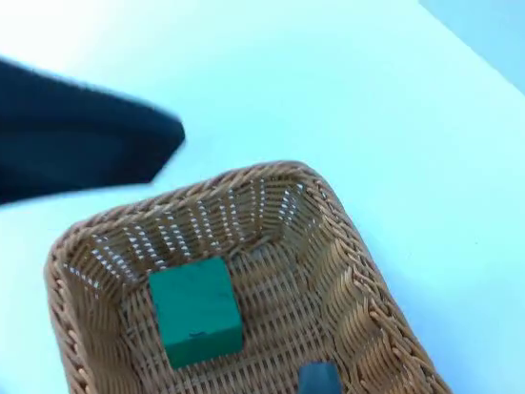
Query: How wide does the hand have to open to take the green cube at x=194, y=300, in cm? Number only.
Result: 4.8
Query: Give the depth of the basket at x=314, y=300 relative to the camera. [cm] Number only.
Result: 41.3
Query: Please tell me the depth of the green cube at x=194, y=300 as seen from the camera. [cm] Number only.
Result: 35.8
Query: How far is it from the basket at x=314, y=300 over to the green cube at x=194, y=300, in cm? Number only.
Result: 9.7
